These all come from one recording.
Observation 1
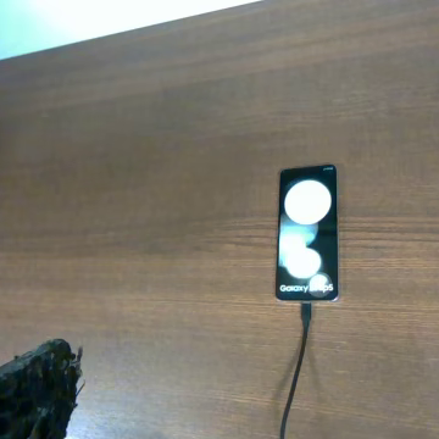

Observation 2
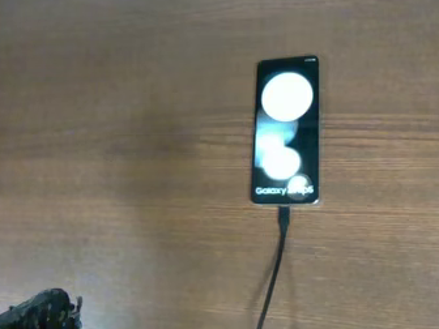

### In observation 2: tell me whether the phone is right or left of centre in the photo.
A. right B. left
A

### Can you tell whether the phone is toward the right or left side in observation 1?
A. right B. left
A

